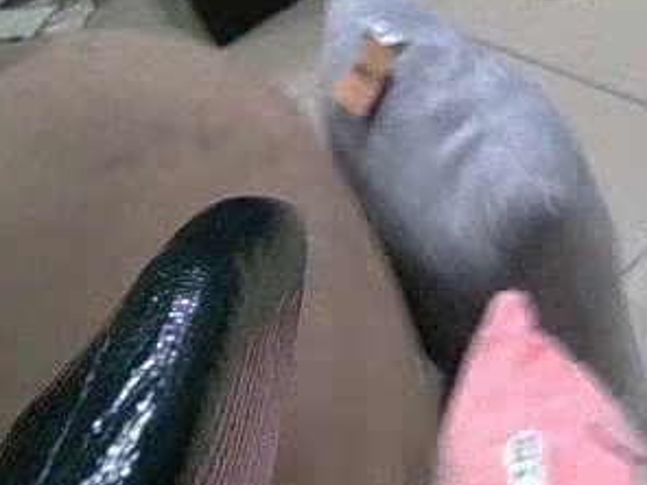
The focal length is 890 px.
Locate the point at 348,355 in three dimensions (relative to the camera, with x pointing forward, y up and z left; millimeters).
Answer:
(420, -51, -12)

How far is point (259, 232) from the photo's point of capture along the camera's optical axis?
0.292ft

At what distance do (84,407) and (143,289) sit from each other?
1.3 centimetres

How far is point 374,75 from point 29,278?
22.7cm

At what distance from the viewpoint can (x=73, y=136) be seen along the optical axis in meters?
0.558

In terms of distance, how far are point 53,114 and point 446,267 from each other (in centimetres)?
26.9

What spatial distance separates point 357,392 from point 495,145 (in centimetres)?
15.7

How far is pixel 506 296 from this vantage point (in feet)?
1.347

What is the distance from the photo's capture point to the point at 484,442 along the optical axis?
1.214 feet

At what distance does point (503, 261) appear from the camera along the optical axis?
47.3cm

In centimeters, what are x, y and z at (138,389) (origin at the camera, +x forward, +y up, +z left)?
(6.8, -1.0, 1.3)

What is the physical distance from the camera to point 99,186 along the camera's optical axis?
0.509 m

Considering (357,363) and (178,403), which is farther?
(357,363)

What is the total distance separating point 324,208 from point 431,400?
12.1 centimetres

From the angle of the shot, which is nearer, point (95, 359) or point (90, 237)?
point (95, 359)

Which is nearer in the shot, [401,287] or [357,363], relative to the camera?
[357,363]

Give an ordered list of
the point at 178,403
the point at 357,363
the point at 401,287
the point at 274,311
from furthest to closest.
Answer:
the point at 401,287, the point at 357,363, the point at 274,311, the point at 178,403

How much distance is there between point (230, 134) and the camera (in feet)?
1.774

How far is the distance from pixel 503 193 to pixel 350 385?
12.9 centimetres

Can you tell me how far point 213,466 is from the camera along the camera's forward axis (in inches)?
2.78

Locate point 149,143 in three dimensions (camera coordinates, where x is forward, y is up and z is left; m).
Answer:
(0.535, 0.058, 0.100)

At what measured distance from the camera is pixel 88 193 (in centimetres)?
50.8

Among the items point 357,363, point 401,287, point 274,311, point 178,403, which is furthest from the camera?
point 401,287
